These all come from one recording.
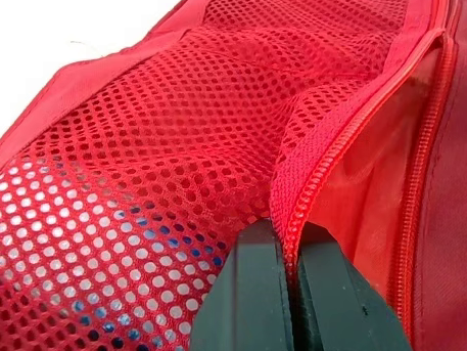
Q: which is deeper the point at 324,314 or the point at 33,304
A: The point at 33,304
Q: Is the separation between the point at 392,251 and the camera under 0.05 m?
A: Nope
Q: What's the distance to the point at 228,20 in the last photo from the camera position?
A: About 0.178 m
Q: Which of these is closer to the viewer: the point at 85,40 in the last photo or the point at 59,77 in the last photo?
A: The point at 59,77 in the last photo
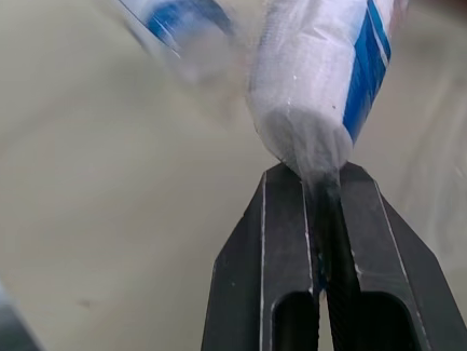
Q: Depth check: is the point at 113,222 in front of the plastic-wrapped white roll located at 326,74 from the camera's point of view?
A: Nope
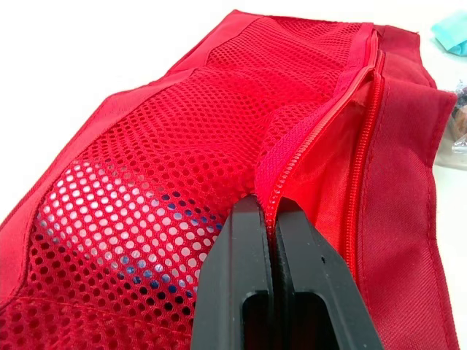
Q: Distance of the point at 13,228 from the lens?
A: About 0.096 m
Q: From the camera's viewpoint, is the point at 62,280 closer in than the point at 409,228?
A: Yep
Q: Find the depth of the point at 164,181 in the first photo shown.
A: About 0.108 m
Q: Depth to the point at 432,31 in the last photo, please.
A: About 0.259 m
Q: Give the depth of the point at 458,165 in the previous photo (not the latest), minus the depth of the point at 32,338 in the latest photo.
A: 0.042 m
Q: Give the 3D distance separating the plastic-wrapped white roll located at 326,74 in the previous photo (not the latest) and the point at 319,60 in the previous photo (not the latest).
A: About 0.003 m
